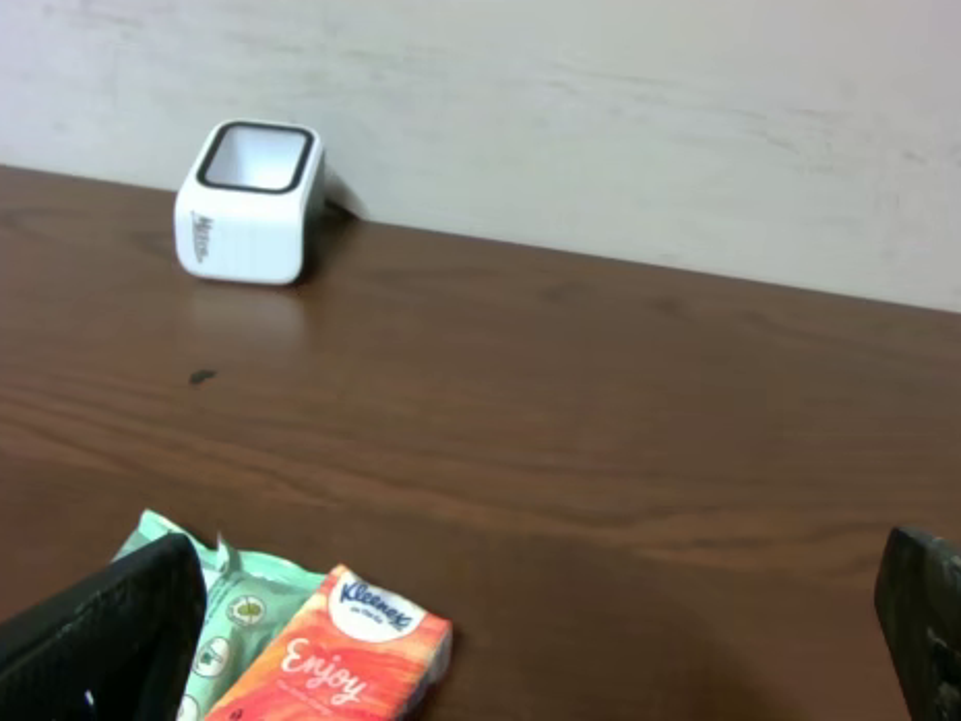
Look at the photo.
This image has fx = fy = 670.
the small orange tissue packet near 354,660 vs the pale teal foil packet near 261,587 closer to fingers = the small orange tissue packet
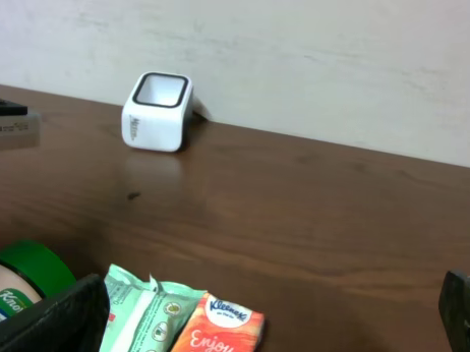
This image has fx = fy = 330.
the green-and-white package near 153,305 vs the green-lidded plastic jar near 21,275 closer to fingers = the green-and-white package
